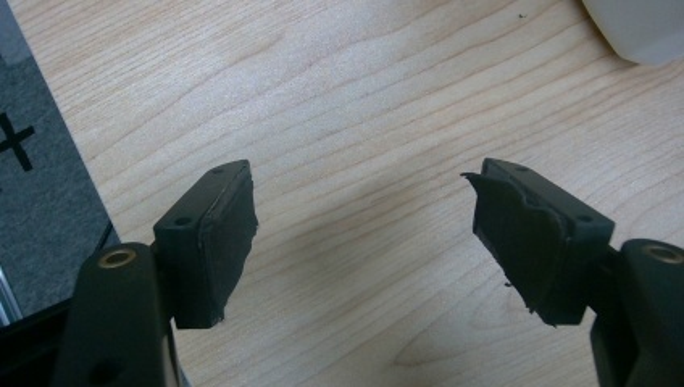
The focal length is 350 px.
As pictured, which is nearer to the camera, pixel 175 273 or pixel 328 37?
pixel 175 273

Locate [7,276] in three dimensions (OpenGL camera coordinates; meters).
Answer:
(-0.754, -0.186, -0.784)

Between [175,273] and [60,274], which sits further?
[60,274]

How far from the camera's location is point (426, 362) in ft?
0.423

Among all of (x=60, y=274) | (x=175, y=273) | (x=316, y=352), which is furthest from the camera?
(x=60, y=274)

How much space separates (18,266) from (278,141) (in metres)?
0.977

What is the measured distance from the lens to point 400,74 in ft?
0.445

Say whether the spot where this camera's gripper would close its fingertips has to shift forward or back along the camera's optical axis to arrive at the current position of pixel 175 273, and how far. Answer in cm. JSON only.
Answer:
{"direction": "back", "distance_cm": 3.6}

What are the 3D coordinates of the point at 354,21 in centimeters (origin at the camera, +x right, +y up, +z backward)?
(0.5, 6.7, -13.7)

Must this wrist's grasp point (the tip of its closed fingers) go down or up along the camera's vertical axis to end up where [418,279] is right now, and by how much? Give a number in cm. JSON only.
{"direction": "down", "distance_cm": 3.7}

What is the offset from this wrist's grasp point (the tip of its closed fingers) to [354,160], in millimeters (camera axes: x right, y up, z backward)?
(0, 8, -26)

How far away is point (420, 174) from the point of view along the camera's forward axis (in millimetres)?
133

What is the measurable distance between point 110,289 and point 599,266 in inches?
3.70

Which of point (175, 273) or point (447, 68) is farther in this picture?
point (447, 68)

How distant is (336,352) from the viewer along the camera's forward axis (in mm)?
129

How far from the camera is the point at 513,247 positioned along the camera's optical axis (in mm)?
87

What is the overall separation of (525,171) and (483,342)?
0.235ft

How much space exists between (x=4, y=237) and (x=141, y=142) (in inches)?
37.41

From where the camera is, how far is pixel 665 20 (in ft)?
0.358

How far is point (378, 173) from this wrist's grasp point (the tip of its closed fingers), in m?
0.027

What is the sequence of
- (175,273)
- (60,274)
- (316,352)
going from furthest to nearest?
1. (60,274)
2. (316,352)
3. (175,273)

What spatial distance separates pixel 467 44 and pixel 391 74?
1.27 inches

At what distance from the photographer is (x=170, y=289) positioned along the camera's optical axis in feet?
0.239

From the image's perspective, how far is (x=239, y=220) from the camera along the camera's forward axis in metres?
0.091

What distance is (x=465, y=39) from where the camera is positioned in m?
0.136

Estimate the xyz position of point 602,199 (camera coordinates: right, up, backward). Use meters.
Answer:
(0.100, -0.002, -0.133)

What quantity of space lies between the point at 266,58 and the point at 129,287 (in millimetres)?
101
